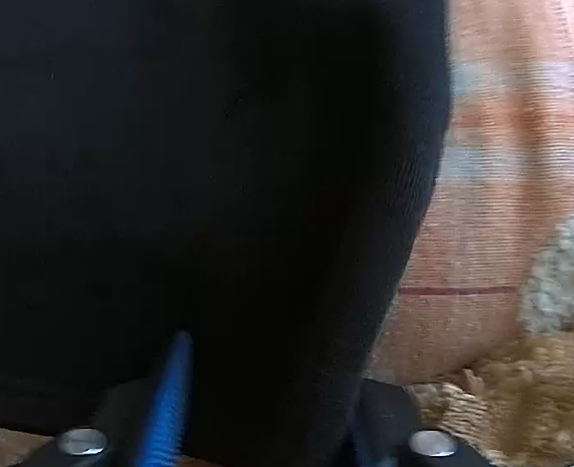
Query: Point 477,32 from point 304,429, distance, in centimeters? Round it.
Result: 10cm.
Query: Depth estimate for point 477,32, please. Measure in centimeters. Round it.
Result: 11cm.
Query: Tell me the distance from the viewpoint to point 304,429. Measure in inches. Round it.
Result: 3in.
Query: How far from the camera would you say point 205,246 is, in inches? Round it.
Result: 4in.
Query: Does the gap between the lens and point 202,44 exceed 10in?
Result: No.
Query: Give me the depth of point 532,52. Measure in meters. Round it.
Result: 0.11m.
